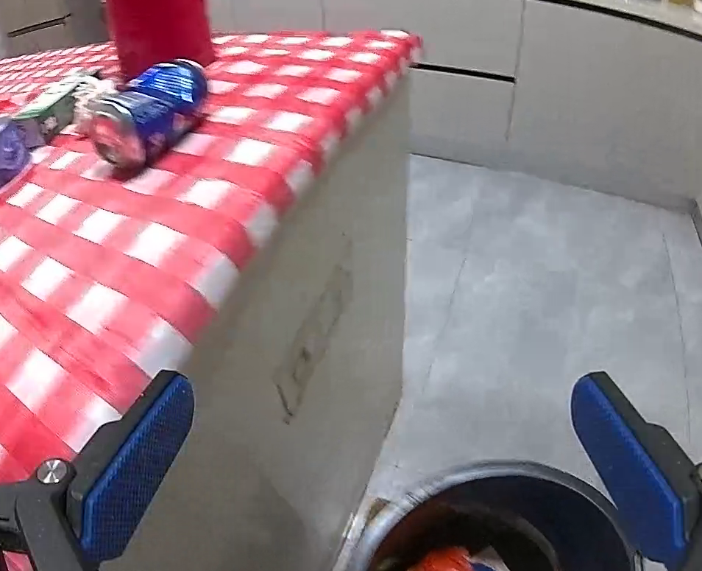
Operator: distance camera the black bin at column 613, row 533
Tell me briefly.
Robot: The camera is 296 mm from the black bin at column 613, row 533.
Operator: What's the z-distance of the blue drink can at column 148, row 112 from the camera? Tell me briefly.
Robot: About 305 mm from the camera.
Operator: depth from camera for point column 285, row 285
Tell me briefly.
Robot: Estimated at 356 mm.
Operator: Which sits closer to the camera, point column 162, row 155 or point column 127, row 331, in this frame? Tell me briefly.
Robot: It looks like point column 127, row 331 is nearer.
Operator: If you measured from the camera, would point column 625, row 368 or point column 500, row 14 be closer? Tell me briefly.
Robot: It looks like point column 625, row 368 is nearer.
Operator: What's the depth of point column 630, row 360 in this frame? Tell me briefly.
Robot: Roughly 1126 mm.
